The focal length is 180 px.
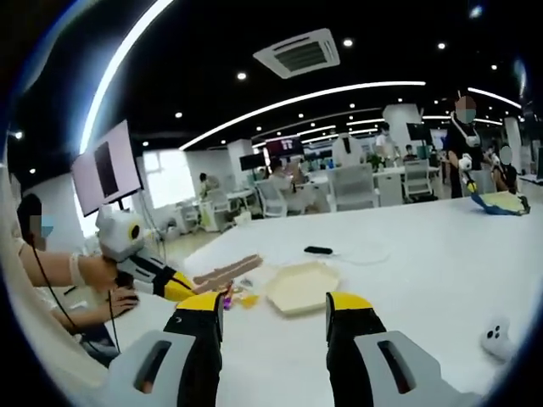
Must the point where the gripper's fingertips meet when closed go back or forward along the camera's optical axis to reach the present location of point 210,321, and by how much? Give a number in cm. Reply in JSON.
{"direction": "back", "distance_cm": 5.9}

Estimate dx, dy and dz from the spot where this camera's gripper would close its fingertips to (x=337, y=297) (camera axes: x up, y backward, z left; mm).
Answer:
(3, 33, -26)

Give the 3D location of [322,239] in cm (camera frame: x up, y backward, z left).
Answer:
(-12.7, -76.0, -21.0)

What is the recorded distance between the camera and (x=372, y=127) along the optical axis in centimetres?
463.2

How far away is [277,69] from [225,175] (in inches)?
191.69

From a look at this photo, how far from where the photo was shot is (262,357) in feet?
0.877

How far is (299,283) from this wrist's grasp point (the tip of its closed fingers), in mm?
402

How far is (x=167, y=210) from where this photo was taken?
4.553 meters

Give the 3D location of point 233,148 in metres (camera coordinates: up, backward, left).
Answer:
(2.125, -5.827, 1.412)

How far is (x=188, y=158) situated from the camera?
5.291 metres

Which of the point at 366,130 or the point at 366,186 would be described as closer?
the point at 366,186

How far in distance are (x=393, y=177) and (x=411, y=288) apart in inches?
100.01

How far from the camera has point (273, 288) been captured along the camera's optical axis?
487 millimetres

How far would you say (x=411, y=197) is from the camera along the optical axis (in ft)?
7.148

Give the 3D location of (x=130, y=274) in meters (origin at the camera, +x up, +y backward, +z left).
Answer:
(-0.091, -0.181, 0.205)

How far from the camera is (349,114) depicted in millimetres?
4703

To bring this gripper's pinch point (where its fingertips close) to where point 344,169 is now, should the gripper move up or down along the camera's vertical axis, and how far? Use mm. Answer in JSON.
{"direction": "up", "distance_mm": 451}

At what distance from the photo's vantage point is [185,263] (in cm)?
80.3

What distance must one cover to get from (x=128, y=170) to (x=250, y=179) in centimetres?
369.9

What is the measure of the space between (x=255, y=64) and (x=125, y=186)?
2.652 meters

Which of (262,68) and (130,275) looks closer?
(130,275)

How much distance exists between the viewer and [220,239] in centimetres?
107.6

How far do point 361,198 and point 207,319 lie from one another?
1.817m

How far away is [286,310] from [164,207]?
5212 mm

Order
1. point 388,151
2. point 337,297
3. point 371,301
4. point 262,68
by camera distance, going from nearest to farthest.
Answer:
point 337,297 < point 371,301 < point 262,68 < point 388,151

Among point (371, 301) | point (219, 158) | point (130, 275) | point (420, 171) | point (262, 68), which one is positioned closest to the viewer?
point (130, 275)

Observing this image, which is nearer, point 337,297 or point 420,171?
point 337,297
